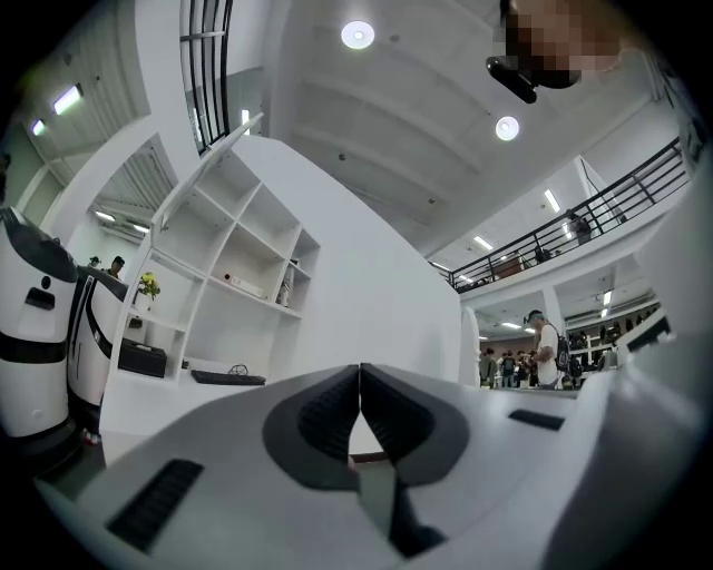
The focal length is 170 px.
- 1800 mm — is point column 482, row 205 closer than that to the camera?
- No
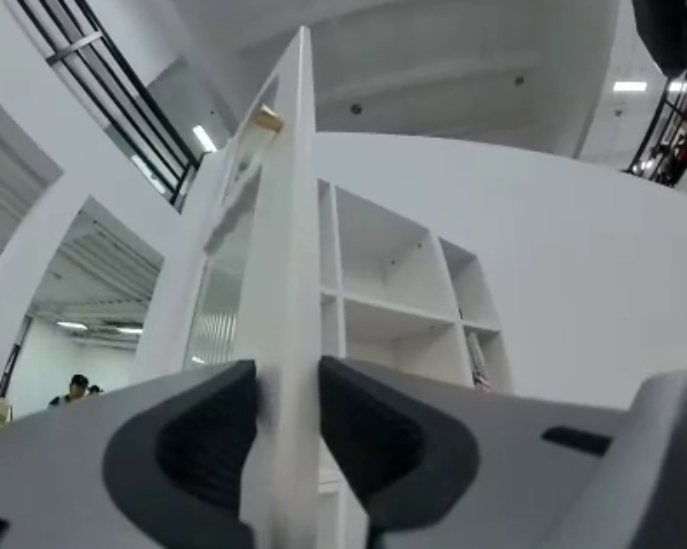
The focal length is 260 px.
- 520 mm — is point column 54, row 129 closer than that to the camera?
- No
